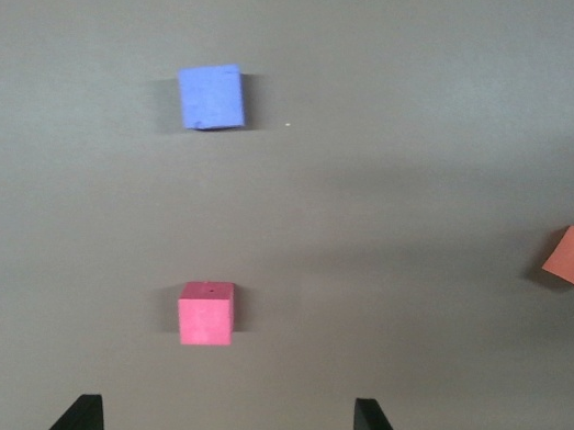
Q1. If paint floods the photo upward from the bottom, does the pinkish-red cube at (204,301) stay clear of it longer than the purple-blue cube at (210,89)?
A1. No

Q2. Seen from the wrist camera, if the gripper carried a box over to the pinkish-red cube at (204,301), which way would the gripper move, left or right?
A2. Left

